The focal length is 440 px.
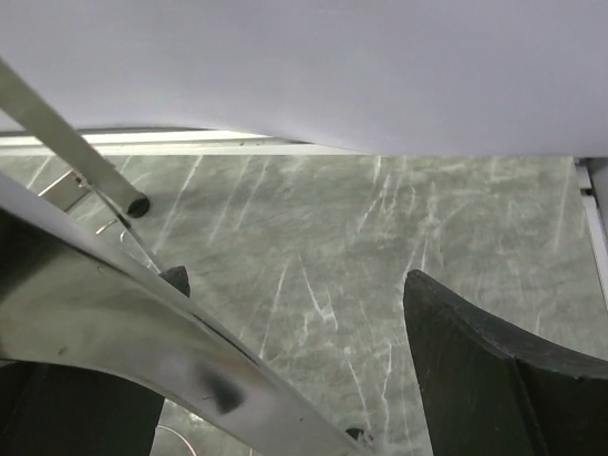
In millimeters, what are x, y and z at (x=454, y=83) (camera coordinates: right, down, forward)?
(109, -105, 313)

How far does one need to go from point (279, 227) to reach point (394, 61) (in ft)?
0.514

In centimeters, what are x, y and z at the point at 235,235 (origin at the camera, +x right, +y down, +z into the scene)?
(-5.8, 0.6, 36.7)

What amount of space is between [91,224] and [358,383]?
10.33 inches

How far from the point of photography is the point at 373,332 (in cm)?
32.6

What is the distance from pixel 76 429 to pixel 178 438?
259 mm

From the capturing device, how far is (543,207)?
35.2 cm

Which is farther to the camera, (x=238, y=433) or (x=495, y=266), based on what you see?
(x=495, y=266)

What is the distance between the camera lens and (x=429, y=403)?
11.6cm

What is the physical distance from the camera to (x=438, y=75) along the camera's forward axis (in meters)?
0.310

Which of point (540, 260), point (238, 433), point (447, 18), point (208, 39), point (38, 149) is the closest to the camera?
point (238, 433)

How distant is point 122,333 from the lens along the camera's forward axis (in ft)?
0.249

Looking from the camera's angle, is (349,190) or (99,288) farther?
(349,190)

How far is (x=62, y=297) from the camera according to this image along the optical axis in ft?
0.216

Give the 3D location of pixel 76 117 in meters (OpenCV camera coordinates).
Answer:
(-0.218, -0.106, 0.417)

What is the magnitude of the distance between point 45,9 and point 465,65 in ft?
0.958

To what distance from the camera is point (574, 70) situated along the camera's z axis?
291 millimetres

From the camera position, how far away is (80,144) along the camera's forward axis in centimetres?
29.4

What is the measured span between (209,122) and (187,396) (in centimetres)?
34.6

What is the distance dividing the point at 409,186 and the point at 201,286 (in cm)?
19.2

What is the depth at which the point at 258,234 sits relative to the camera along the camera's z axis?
365 mm

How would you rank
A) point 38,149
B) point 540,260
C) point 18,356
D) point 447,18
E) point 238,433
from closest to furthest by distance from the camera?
1. point 18,356
2. point 238,433
3. point 447,18
4. point 540,260
5. point 38,149

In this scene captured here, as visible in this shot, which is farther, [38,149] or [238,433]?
[38,149]
